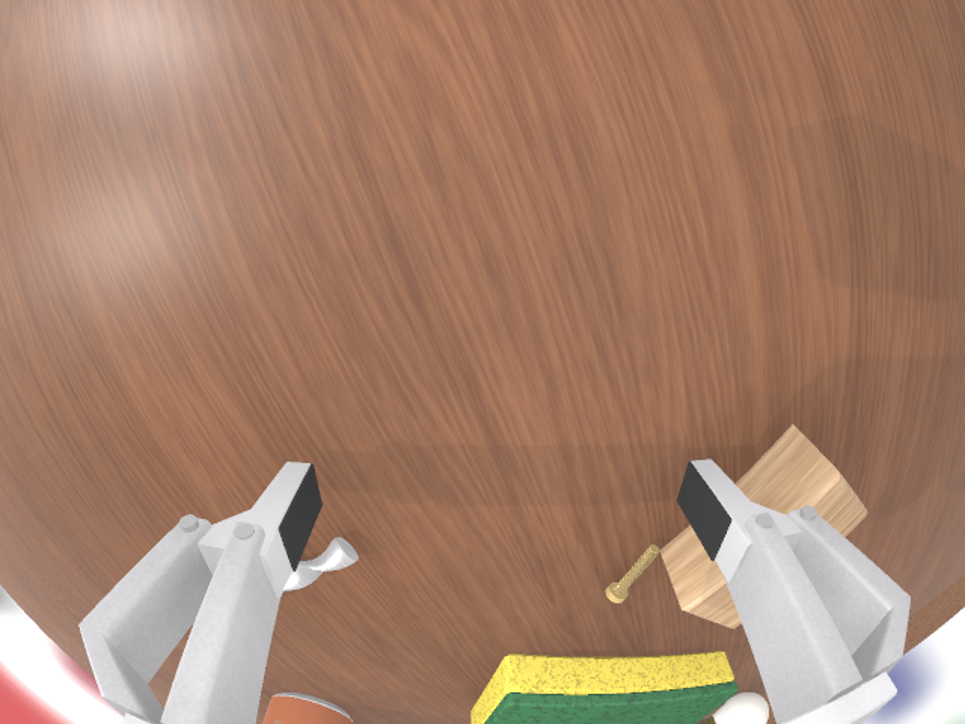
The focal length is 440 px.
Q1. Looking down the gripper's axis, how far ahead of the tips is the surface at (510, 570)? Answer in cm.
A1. 0.6 centimetres

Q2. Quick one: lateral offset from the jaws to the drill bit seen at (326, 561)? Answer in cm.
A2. 5.5 centimetres left

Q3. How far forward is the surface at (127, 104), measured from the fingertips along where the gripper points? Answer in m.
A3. 0.006 metres

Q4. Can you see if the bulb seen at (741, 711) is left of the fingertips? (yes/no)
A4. no

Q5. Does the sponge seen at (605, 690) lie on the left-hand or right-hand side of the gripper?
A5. right

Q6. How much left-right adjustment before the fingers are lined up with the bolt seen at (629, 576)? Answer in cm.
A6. 4.2 centimetres right

